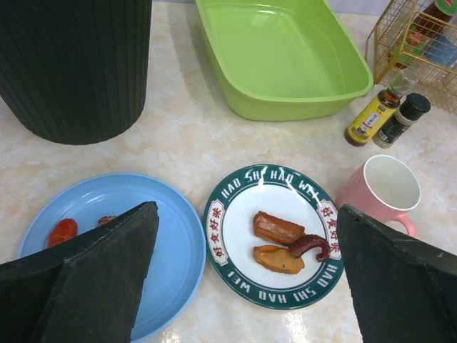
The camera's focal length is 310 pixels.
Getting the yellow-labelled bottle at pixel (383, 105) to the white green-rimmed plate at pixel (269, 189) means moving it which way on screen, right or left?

Left

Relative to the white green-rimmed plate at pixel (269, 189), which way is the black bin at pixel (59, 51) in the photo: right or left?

Left

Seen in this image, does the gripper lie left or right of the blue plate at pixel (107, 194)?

Right

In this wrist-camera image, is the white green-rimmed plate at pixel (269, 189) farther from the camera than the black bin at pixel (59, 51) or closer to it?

Farther

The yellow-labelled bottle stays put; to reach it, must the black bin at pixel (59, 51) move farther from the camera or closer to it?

Farther

